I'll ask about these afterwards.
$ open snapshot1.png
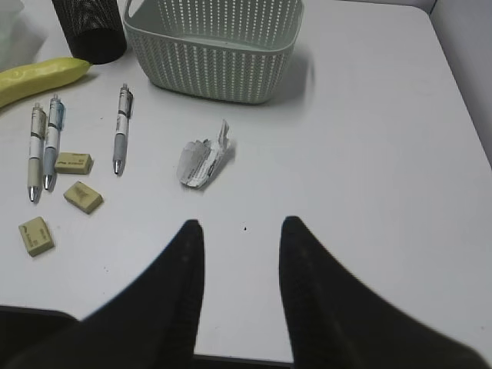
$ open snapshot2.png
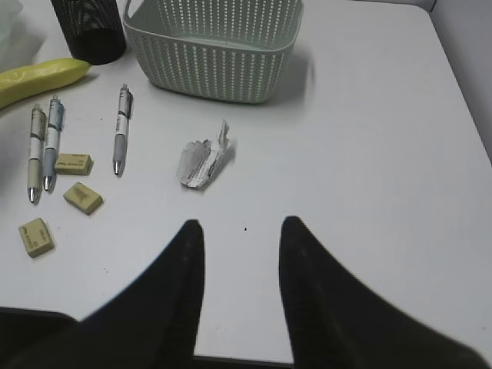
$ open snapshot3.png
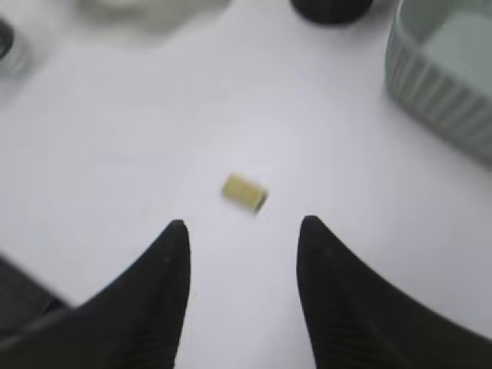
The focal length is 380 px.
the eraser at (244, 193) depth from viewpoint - 31cm
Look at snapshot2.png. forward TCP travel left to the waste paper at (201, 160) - 27cm
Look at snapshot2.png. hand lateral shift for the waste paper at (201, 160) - left by 4cm
